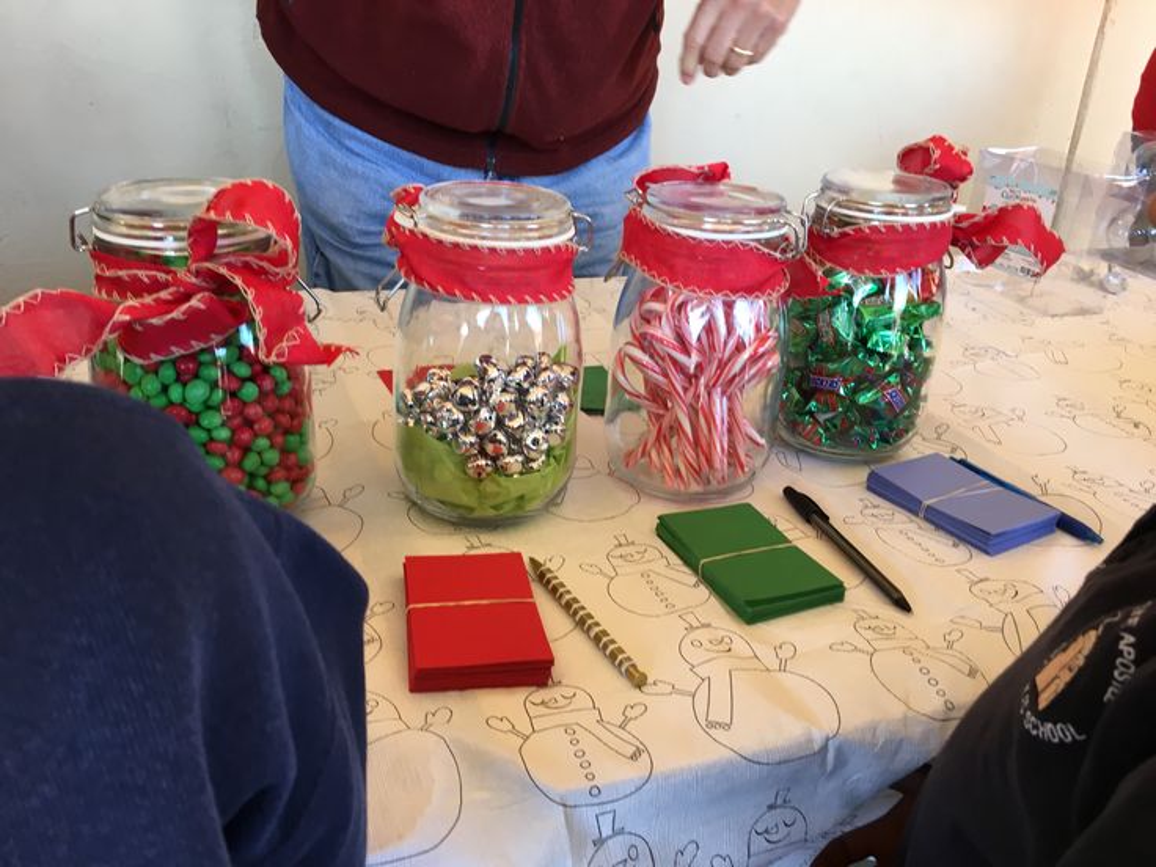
Q: Before I go further, how long is the glass jar lid at pixel (164,215)? I need it in centimetres. Digits only.
A: 10.4
Q: What gripper opening do I need for the glass jar with clasp lid at pixel (484,347)? I need it in centimetres. Digits only.
A: 11.1
Q: What is the distance between the jar filled with red and green candy at pixel (219,371) and the glass jar lid at pixel (164,215), measured point to point? I need it in centimetres. Digits only.
A: 9.6
Q: How much does the glass jar with clasp lid at pixel (484,347) measure along its longest side? I need it in centimetres. Digits only.
A: 21.0
Q: Quick one: depth of the glass jar with clasp lid at pixel (484,347)? I need it in centimetres. Digits only.
A: 102.6
Q: How much does the jar filled with red and green candy at pixel (219,371) measure along its longest side? I need it in centimetres. Digits only.
A: 21.3
